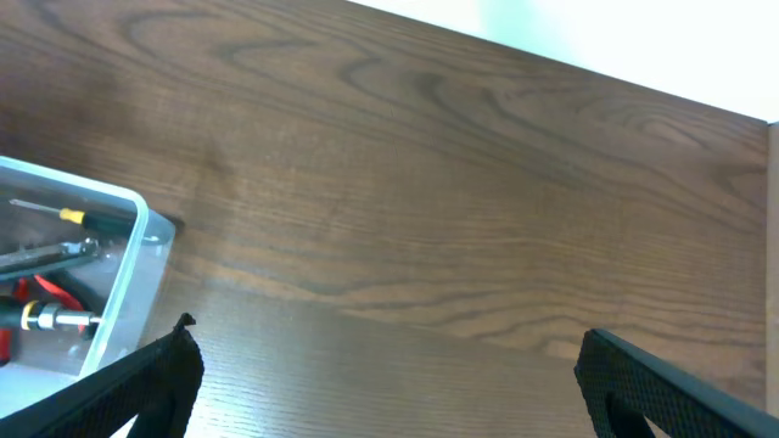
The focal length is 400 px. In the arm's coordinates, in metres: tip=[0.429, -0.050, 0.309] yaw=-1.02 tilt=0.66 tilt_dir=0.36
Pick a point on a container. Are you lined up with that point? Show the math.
Container: at (55, 358)
Where the gripper would land, going straight down: (341, 317)
Error right in the image ≈ -0.263 m
Error up in the image ≈ -0.039 m
Image right, in the arm's axes = (cos(yaw), sin(yaw)) = (cos(-1.02), sin(-1.02)) = (0.523, -0.852)
Image up, in the arm's axes = (-sin(yaw), cos(yaw)) = (0.852, 0.523)
Move = error right × image right + error up × image up = -0.263 × (0.523, -0.852) + (-0.039) × (0.852, 0.523) = (-0.171, 0.204) m
New position = tip + move = (0.429, -0.050) + (-0.171, 0.204) = (0.258, 0.154) m
Distance to move = √((-0.171)² + 0.204²) = 0.266 m
Lined up (within 0.02 m)? 0.266 ≥ 0.02, so no
